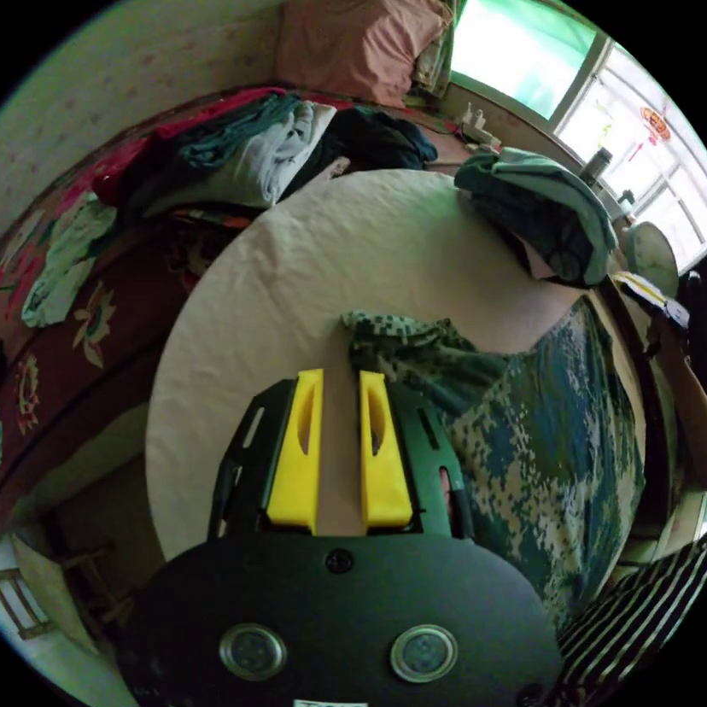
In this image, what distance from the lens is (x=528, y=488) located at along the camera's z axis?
0.230 meters

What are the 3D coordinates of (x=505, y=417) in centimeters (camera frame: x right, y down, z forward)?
(19.1, 7.5, 25.8)

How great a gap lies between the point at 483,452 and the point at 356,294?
9.52 inches

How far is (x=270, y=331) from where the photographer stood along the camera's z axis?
0.839 ft

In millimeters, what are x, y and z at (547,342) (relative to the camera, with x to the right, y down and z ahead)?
(316, -25, 315)

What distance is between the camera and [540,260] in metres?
0.357

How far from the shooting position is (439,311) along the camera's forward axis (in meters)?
0.302

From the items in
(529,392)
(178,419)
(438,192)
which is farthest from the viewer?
(438,192)

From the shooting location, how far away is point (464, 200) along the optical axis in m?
0.433

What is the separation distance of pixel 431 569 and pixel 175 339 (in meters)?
0.309

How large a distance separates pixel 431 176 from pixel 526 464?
1.934ft

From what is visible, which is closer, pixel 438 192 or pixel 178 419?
pixel 178 419

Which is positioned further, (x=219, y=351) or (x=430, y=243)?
(x=430, y=243)

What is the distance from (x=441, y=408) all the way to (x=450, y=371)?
46 mm

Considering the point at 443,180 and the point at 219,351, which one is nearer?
the point at 219,351

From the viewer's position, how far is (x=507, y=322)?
0.320 m

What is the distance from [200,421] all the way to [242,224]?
0.318 m

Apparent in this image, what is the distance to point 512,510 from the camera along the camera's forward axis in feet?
0.709

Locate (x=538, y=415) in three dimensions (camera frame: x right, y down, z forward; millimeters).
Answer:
(261, 80, 269)

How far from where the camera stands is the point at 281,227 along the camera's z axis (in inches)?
12.60

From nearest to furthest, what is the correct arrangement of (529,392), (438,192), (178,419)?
(178,419), (529,392), (438,192)

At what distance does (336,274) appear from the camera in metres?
0.299

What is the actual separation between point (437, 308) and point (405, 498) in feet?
0.914
